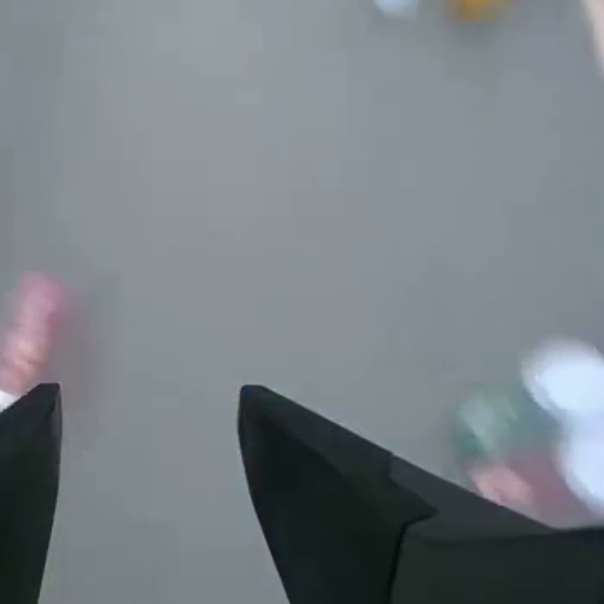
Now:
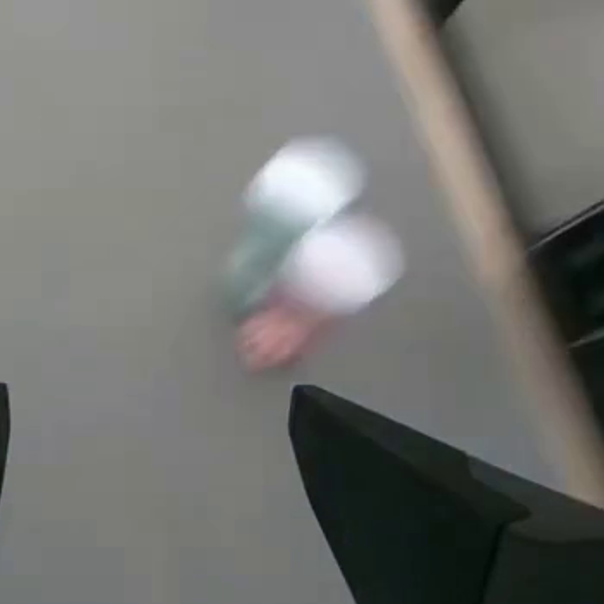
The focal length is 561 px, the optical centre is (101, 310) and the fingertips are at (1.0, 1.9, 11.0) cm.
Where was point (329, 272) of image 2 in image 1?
[594, 484]
